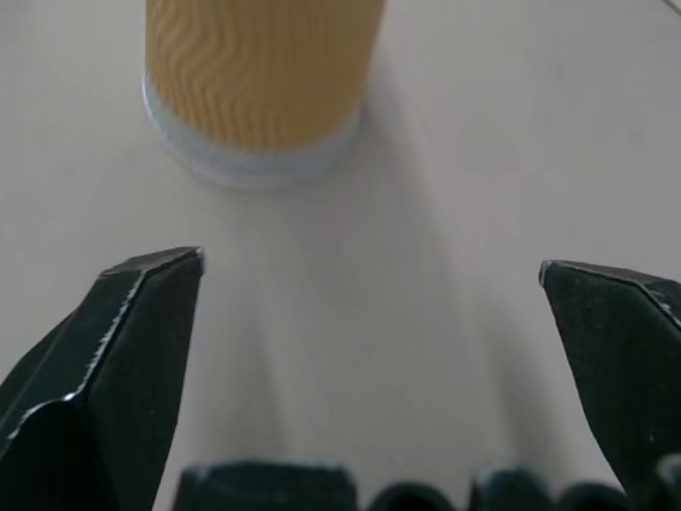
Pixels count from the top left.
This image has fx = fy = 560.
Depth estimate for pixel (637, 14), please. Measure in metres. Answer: approximately 0.246m
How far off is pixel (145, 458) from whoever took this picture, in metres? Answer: approximately 0.072m
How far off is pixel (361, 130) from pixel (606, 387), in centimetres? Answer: approximately 12.2cm
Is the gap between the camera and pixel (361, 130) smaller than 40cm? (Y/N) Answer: Y
